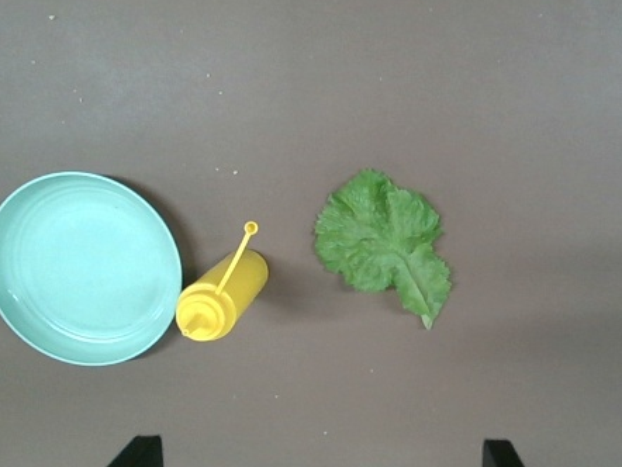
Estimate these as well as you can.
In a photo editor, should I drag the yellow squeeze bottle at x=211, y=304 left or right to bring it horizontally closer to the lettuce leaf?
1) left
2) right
2) right
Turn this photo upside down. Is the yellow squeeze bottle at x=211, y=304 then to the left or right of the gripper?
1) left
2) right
2) right
